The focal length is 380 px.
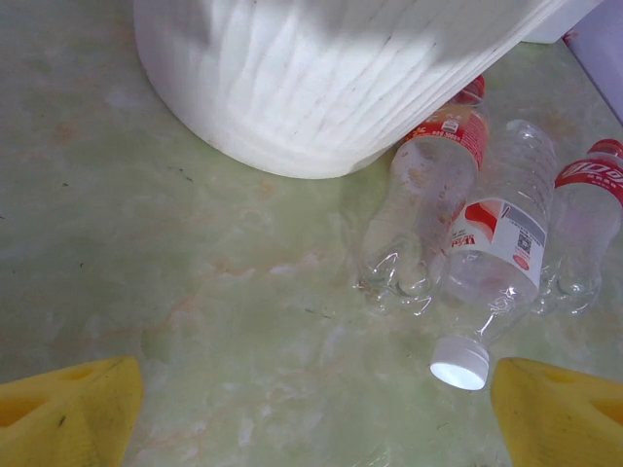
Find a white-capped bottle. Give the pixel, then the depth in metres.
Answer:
(492, 258), 0.237 metres

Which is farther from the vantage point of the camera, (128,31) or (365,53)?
(128,31)

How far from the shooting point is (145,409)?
0.185m

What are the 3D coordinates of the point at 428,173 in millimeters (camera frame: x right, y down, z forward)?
(80, -41, 261)

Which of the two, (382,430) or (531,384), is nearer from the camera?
(531,384)

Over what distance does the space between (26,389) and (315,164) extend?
0.206 metres

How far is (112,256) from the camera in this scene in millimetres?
206

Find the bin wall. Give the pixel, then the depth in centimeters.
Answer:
[321,88], 18.5 centimeters

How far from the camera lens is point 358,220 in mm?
283

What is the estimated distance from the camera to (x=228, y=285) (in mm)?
225

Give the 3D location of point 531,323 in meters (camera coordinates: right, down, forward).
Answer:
(0.182, 0.075, 0.314)

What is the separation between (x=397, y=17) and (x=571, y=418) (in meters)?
0.142

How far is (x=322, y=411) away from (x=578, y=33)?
694 millimetres

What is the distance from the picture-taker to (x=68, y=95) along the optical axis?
229 millimetres

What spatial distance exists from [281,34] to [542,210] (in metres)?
0.223

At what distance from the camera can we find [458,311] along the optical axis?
277 millimetres

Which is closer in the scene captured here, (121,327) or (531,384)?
(531,384)

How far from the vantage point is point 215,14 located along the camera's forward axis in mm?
166

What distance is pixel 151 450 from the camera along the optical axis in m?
0.180
